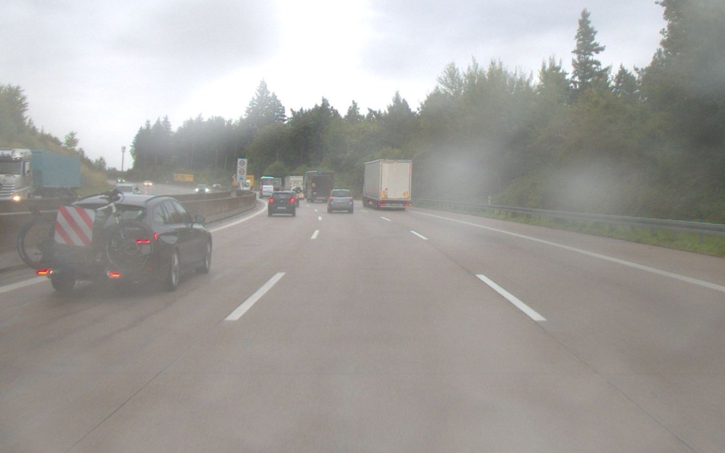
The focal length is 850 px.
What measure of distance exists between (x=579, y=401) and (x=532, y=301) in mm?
5895

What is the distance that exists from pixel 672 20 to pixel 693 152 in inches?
240

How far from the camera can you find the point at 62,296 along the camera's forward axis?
1027 centimetres

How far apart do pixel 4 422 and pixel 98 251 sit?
4.84 m

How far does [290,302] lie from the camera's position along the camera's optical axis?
1172 centimetres

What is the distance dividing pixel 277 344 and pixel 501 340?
7.59ft

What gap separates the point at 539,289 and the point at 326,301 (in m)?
3.70

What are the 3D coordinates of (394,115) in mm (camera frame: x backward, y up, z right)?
(-67352, 8456, 2545)

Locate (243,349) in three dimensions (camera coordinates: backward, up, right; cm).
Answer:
(-841, -114, -116)

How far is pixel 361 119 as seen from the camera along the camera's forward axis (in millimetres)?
67293

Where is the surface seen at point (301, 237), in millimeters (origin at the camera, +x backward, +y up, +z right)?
(-27641, -346, -1959)

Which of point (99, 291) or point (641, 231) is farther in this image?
point (641, 231)

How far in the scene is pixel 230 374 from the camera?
23.3ft

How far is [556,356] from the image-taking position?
791 cm

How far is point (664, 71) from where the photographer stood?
35.6 m

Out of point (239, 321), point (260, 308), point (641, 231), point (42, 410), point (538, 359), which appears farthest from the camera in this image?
point (641, 231)

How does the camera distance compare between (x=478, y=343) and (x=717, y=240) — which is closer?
(x=478, y=343)

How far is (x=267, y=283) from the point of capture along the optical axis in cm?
1415

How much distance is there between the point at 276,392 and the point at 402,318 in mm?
3988

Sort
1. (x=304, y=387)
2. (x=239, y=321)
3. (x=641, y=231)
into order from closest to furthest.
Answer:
(x=304, y=387), (x=239, y=321), (x=641, y=231)

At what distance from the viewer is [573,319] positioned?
1018cm

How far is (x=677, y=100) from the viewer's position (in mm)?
33469

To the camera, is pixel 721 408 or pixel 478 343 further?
pixel 478 343
